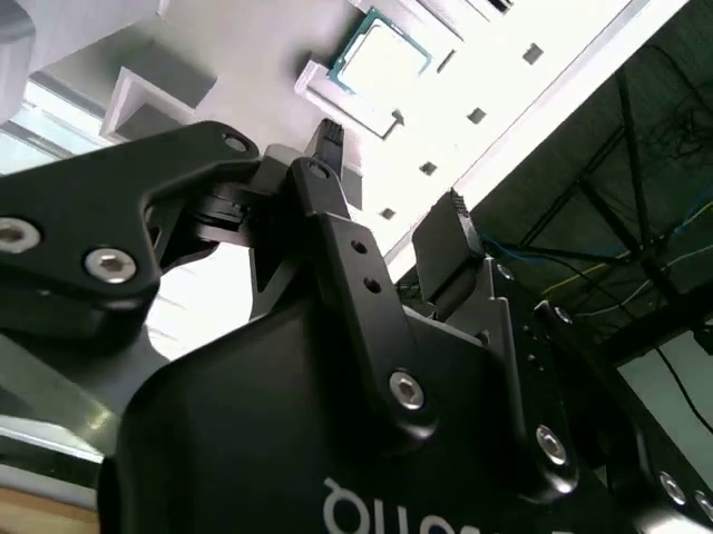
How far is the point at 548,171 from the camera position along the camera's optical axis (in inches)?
45.73

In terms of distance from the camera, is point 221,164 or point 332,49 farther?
point 332,49

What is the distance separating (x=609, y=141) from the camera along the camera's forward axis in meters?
1.094

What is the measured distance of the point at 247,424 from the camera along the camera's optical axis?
60mm

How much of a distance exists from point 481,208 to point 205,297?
1036 millimetres

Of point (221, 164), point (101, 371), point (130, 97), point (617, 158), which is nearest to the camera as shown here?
point (101, 371)

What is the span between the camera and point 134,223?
0.073 metres

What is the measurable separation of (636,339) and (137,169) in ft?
4.308

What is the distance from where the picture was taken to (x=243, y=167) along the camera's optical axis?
105mm

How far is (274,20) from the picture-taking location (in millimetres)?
205

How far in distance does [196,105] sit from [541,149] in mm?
1088

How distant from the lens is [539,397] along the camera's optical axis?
8.4 cm

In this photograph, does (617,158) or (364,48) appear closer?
(364,48)

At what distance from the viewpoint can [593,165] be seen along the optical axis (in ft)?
3.725

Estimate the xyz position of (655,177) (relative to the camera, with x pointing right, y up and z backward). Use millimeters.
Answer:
(817, 239, -1183)

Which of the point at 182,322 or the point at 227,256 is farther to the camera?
the point at 182,322

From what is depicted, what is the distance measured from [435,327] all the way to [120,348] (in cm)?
6.1

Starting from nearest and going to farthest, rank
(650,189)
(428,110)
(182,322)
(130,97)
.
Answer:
(130,97)
(428,110)
(182,322)
(650,189)

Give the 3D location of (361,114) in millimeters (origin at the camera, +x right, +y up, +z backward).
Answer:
(4, 78, -226)

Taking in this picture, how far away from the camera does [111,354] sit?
0.216 ft

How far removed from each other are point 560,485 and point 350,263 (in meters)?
0.052

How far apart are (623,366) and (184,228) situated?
1.342 meters

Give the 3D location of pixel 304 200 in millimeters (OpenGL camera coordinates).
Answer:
(-12, 15, -103)
